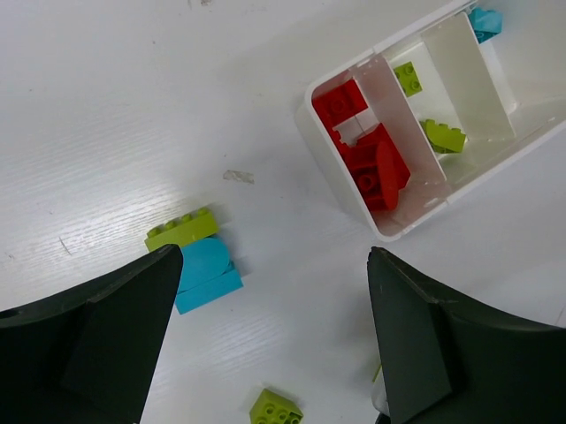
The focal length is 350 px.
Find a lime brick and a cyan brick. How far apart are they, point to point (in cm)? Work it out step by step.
Lime brick: at (181, 228), depth ≈ 31.1 cm
Cyan brick: at (205, 274), depth ≈ 31.8 cm
Offset in the image plane ≈ 4.7 cm
Depth offset = 31.8 - 31.1 = 0.7 cm
Straight-line distance = √(offset in the image plane² + depth offset²) = √(4.7² + 0.7²) = 4.8 cm
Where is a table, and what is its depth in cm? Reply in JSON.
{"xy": [274, 327], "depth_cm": 37.0}
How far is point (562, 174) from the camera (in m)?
0.426
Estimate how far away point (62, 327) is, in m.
0.073
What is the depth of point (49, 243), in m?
0.317
